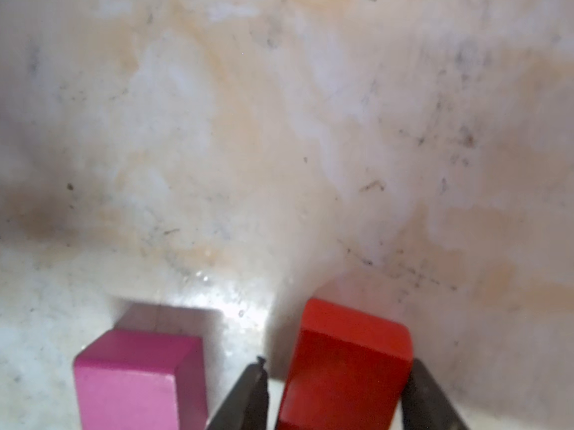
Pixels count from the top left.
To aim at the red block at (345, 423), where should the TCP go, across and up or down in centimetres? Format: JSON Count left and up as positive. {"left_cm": -0.4, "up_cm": 0.0}
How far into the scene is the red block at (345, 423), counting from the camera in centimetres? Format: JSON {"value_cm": 8.8}
